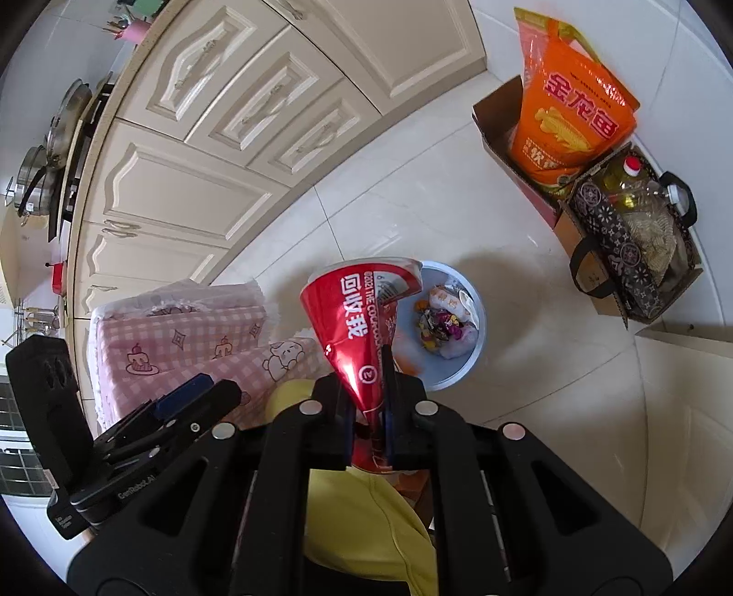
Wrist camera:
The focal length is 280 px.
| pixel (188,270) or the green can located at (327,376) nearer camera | Not in view |
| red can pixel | (362,321) |
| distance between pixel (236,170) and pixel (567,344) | 41 inches |
